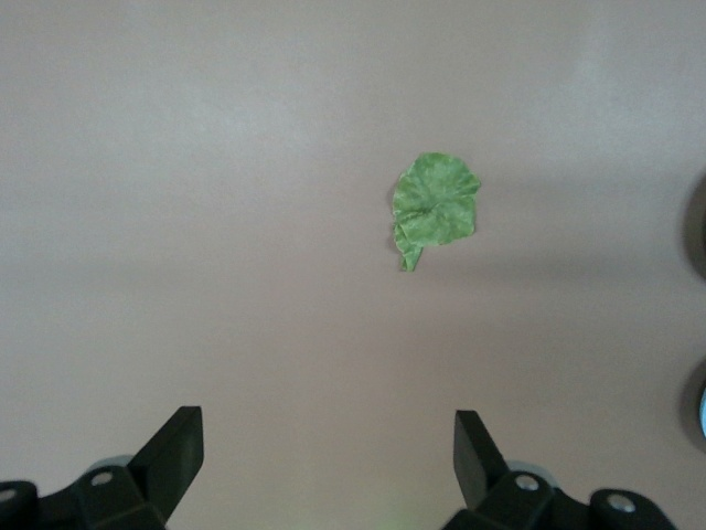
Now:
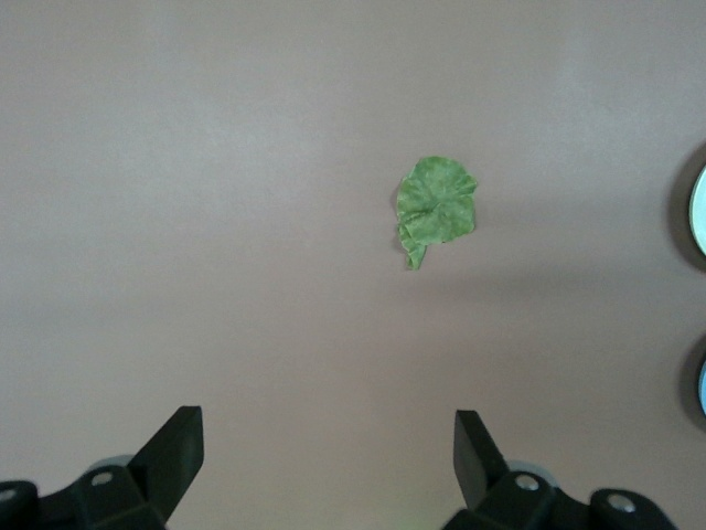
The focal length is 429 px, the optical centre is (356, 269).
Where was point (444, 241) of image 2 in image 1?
[441, 243]
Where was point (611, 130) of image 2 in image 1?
[630, 132]
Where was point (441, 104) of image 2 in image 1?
[446, 96]
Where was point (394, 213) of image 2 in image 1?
[390, 211]
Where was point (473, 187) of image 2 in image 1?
[476, 187]
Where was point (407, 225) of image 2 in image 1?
[403, 225]
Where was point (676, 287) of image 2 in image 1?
[686, 302]
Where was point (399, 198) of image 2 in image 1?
[396, 195]
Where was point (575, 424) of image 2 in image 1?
[567, 436]
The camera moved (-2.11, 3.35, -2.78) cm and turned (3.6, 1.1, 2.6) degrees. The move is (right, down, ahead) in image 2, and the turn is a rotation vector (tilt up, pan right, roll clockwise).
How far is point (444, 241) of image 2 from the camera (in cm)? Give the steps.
Match in image 1: (441, 243)
Lens distortion: small
Without the rotation = (441, 243) rotated by (-3.6, -1.1, -2.6) degrees = (432, 266)
Parallax in y = 266 - 241 = 25 px
Pixels from centre = 266 - 269 = -3 px
Depth = (focal length · move down - pixels from centre · move ahead) / parallax = (429 · 3.35 - (-3) · (-2.78)) / 25 = (1437.15 - 8.34) / 25 = 1428.81 / 25 = 57.2 cm
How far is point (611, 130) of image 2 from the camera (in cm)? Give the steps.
Match in image 1: (630, 132)
Lens distortion: small
Without the rotation = (630, 132) rotated by (-3.6, -1.1, -2.6) degrees = (608, 151)
Parallax in y = 151 - 130 = 21 px
Pixels from centre = 151 - 269 = -118 px
Depth = (focal length · move down - pixels from centre · move ahead) / parallax = (429 · 3.35 - (-118) · (-2.78)) / 21 = (1437.15 - 328.04) / 21 = 1109.11 / 21 = 52.8 cm
